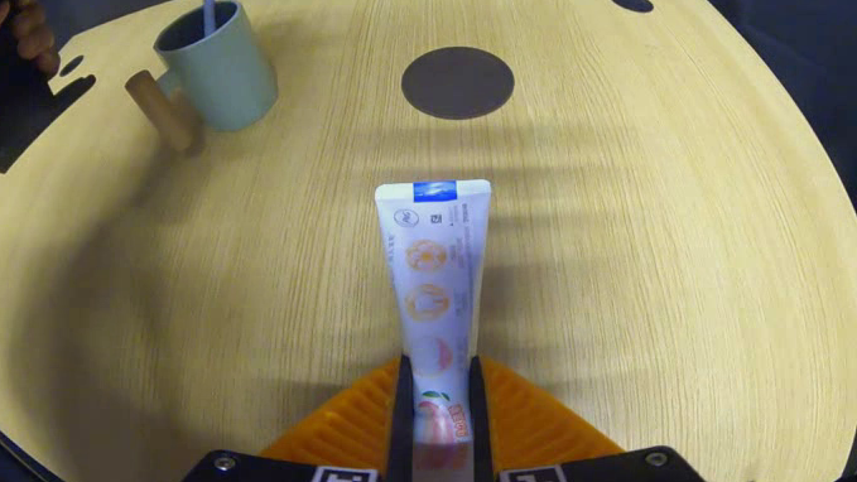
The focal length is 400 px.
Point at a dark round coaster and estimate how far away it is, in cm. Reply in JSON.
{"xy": [457, 82], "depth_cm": 33.0}
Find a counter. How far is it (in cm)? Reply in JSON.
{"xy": [660, 227], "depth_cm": 24.2}
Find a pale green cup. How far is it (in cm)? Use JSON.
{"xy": [218, 66], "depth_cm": 26.5}
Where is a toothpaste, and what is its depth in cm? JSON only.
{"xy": [434, 265], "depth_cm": 11.2}
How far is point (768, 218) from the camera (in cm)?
23.5
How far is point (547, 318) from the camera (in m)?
0.22
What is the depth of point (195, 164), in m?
0.30
